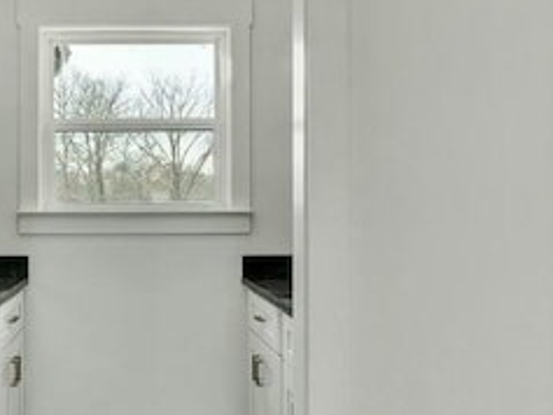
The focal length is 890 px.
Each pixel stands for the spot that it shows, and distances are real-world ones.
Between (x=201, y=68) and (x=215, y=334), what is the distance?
4.08ft

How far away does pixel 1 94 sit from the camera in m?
3.96

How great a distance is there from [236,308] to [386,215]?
2.03 m

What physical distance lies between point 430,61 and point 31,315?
2430 millimetres

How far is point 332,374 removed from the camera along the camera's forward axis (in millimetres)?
2123

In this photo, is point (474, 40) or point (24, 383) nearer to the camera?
point (474, 40)

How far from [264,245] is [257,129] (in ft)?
1.77

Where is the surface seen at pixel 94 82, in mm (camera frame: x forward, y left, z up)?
(4121, 857, 590)

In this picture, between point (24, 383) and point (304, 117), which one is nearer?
point (304, 117)

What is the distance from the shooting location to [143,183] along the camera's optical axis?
4176 millimetres

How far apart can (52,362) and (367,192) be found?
2.31 m

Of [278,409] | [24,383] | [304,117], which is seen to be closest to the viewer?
[304,117]

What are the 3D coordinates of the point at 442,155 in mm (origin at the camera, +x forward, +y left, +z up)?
(2188, -380, 123)

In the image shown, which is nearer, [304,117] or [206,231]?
[304,117]

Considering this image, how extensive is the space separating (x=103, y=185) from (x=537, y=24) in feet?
7.89

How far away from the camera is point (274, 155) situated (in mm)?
4173

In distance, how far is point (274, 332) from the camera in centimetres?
330

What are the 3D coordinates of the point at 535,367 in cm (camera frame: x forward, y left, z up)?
(224, -60, -38)

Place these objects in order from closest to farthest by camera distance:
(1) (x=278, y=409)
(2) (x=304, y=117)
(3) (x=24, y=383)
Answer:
(2) (x=304, y=117) → (1) (x=278, y=409) → (3) (x=24, y=383)

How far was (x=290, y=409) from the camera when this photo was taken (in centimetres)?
297

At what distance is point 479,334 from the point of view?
87.0 inches

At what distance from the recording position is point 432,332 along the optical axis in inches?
86.0

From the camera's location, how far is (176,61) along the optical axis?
4178mm
